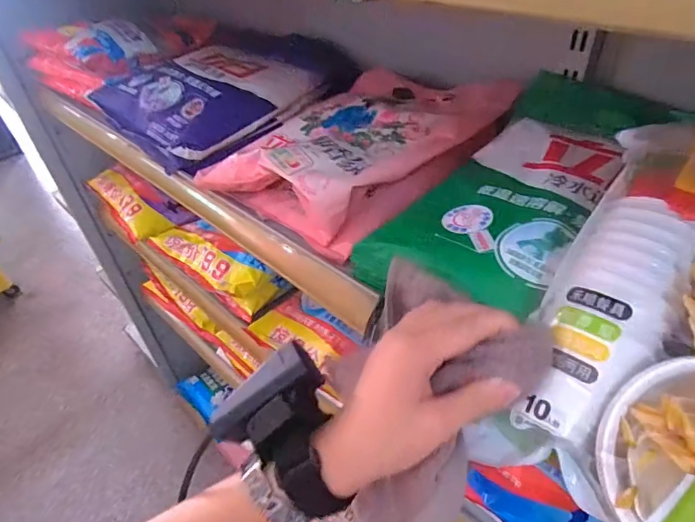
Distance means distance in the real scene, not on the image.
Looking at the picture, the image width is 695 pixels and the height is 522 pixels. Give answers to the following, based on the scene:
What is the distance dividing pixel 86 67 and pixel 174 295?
56.9cm

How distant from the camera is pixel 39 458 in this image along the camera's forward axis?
151.9 centimetres

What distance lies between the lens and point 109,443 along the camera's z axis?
4.995ft

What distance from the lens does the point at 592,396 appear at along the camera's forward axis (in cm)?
24.7

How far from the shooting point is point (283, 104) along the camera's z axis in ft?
2.14

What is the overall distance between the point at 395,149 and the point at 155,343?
4.165 ft

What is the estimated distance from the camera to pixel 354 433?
0.812 ft

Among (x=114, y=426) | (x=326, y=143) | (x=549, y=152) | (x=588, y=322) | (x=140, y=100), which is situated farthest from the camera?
(x=114, y=426)

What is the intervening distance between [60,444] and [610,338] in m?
1.84

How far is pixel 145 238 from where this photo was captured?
2.930 feet

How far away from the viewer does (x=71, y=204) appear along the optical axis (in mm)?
1135

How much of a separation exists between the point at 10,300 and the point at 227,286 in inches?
71.60

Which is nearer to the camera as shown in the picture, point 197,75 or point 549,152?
point 549,152

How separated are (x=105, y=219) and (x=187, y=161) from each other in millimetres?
702

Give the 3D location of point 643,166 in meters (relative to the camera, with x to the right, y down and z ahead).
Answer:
(0.197, -0.063, 0.300)

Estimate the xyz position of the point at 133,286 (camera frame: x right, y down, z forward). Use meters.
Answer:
(-0.636, 0.074, 1.340)

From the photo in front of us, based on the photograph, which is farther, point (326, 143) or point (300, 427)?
point (326, 143)

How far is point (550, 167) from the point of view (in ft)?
1.34

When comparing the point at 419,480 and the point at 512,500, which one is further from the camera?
the point at 512,500

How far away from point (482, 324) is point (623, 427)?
0.280 ft

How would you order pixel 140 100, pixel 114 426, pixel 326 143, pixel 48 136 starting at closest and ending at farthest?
pixel 326 143, pixel 140 100, pixel 48 136, pixel 114 426

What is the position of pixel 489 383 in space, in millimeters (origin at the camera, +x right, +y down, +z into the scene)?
(79, 68, 252)

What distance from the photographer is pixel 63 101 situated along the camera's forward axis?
2.838 feet
